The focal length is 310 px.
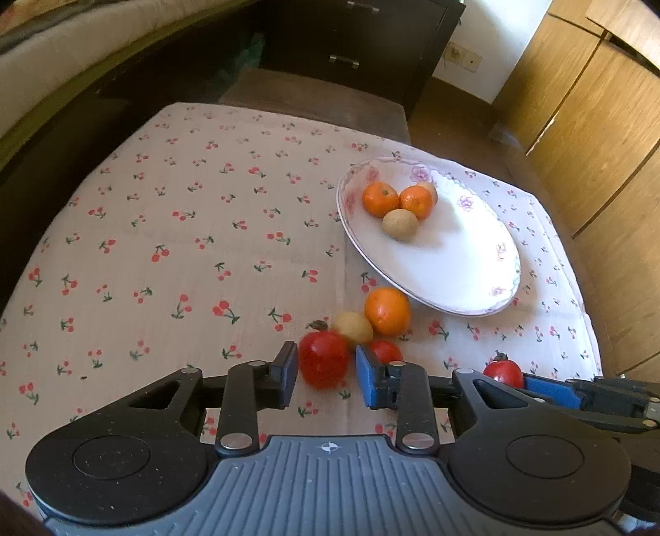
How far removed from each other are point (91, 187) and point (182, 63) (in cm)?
30.6

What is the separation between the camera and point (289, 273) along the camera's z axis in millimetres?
225

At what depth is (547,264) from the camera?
32.5cm

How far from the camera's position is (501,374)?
156mm

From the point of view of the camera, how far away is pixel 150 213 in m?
0.218

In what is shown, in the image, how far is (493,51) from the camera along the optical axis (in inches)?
36.61

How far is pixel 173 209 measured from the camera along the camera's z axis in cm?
22.8

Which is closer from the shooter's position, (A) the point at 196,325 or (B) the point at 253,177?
(A) the point at 196,325

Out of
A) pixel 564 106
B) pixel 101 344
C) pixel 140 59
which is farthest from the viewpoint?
pixel 564 106

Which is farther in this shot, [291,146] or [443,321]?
[291,146]

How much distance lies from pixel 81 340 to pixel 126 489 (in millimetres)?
164

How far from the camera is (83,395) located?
13.3 cm

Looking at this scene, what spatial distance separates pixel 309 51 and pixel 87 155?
796 millimetres

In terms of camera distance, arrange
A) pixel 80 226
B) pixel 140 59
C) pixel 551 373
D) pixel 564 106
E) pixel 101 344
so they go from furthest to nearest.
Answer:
pixel 564 106, pixel 140 59, pixel 551 373, pixel 80 226, pixel 101 344

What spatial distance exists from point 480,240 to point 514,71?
4.190 feet

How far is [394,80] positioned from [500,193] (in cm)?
67.6

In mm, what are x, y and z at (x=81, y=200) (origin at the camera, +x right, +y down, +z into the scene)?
(-222, -71, 203)

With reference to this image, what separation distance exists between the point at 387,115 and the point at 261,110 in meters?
0.198

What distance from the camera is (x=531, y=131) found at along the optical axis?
0.882m

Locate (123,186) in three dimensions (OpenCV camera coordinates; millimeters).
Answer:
(-186, -84, 226)

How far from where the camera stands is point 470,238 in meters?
0.296

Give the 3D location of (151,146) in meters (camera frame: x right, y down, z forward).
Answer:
(-0.188, -0.140, 0.265)

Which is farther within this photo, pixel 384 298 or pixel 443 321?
pixel 443 321
